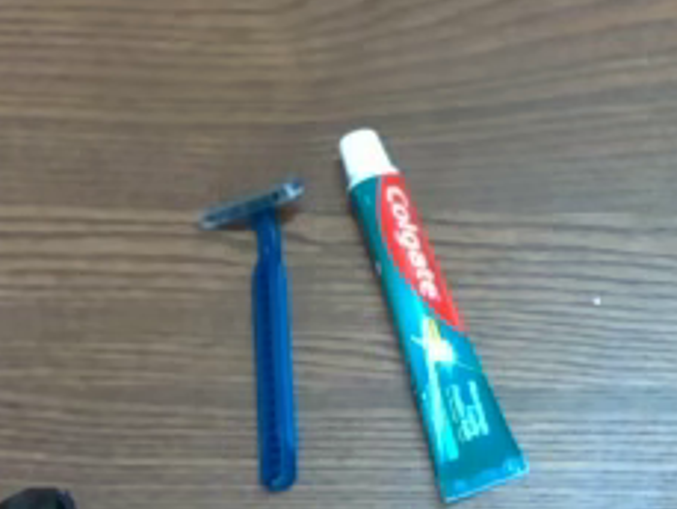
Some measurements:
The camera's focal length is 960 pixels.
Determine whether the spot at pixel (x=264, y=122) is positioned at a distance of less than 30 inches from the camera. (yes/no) Yes
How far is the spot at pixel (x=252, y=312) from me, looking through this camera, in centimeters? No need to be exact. I'd say 38 centimeters.
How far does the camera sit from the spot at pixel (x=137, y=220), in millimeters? 404 millimeters, roughly.
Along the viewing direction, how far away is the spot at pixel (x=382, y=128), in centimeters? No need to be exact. It's 41 centimeters away.
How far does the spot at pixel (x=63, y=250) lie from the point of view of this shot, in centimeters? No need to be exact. Maybe 40 centimeters.
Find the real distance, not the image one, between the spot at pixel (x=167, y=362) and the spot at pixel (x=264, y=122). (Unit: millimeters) About 106 millimeters.
